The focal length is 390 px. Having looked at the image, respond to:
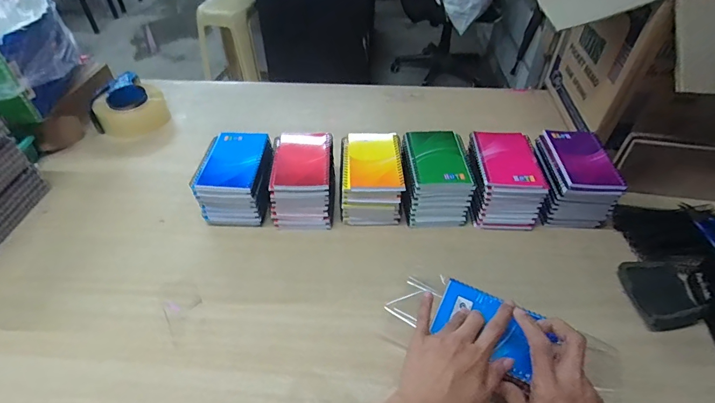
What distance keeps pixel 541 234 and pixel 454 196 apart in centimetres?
17.1

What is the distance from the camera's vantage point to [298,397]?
0.46 meters

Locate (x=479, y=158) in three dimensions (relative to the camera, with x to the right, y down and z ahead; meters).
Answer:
(0.192, -0.067, 0.618)

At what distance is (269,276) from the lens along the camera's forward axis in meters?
0.57

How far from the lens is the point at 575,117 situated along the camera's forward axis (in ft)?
2.75

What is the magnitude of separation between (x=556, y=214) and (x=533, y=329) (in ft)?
1.01

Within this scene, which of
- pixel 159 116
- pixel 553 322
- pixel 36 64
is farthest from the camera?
pixel 159 116

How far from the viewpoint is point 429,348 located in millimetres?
390

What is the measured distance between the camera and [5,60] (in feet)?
2.12

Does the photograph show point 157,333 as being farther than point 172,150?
No

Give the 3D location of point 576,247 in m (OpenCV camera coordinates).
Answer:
(0.353, 0.074, 0.637)

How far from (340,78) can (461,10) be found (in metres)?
0.85

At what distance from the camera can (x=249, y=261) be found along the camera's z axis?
1.956ft

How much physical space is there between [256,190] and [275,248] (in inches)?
3.74

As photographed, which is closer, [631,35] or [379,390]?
[379,390]

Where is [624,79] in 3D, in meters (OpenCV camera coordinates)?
(0.431, -0.197, 0.636)

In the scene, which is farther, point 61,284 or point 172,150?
point 172,150

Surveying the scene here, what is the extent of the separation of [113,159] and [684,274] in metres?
1.01

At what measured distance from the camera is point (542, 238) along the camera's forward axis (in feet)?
2.10

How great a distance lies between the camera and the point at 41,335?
49.8 centimetres

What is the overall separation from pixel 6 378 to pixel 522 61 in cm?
283.7

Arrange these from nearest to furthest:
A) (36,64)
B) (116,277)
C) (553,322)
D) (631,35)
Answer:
(553,322), (116,277), (631,35), (36,64)

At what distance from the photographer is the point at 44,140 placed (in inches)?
30.42
